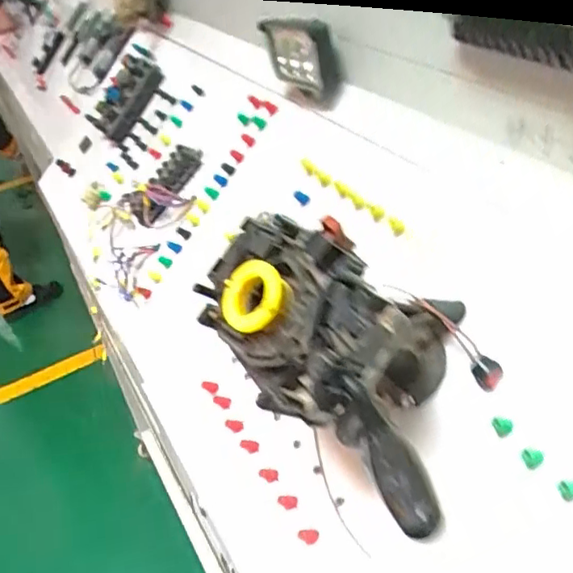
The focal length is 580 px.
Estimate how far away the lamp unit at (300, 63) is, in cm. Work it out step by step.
Edge pixels: (290, 17), (324, 109)
Physical span ≈ 11.9 cm
Span in the image = √((324 − 290)² + (109 − 17)²) = 98 px
Depth = focal length × physical span ÷ span in the image = 580 × 11.9 ÷ 98 = 70.4 cm
